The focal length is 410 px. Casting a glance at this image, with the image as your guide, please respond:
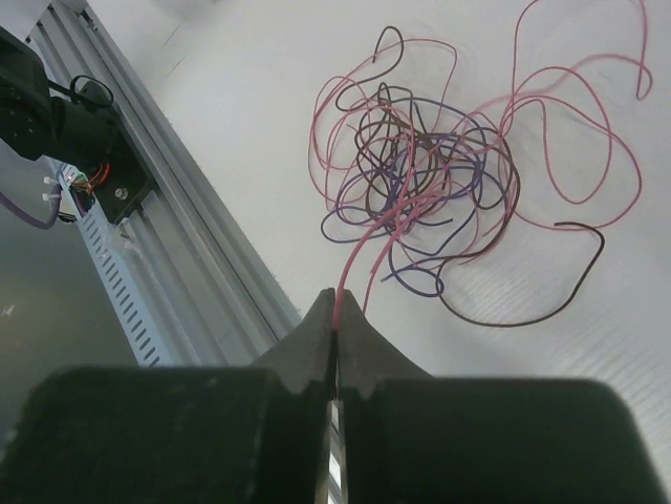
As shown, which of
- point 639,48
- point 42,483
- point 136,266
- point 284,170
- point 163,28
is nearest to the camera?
point 42,483

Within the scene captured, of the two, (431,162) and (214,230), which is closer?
(431,162)

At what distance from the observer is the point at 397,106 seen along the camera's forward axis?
1.075 feet

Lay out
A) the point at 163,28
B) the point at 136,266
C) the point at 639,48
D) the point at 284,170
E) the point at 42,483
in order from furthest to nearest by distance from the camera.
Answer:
1. the point at 163,28
2. the point at 136,266
3. the point at 284,170
4. the point at 639,48
5. the point at 42,483

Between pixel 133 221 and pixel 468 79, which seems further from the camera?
pixel 133 221

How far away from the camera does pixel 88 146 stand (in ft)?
1.405

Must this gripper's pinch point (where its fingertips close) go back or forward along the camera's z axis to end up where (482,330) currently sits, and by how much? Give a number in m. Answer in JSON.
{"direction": "forward", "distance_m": 0.123}

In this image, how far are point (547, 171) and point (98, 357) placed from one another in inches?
17.80

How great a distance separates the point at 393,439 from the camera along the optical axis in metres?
0.031

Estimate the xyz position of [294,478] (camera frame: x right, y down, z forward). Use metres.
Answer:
(-0.006, 0.028, 0.050)

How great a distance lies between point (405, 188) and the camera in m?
0.313

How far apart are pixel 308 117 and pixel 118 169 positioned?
232 millimetres

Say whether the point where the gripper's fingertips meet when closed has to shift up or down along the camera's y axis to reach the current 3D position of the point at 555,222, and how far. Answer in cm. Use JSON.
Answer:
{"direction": "up", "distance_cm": 3.5}

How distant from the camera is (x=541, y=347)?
25.7 cm

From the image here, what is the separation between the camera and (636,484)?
2.9cm

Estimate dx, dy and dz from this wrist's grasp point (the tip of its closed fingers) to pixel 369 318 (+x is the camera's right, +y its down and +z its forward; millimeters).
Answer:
(22, 34, 158)

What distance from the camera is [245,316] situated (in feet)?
1.170

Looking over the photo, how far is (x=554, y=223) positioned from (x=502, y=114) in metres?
0.085

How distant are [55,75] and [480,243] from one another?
0.616 m

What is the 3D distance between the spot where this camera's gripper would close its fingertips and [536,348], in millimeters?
170

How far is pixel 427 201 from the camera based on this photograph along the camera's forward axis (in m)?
0.304

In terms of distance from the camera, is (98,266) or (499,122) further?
(98,266)

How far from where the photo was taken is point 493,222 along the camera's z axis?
281mm

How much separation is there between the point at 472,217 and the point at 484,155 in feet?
0.148

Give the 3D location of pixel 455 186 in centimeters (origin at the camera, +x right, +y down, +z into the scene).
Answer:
(8.1, -4.6, 29.7)

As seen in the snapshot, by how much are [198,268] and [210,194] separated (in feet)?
0.237

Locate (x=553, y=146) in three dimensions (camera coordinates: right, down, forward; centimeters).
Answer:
(14.0, -6.8, 27.4)
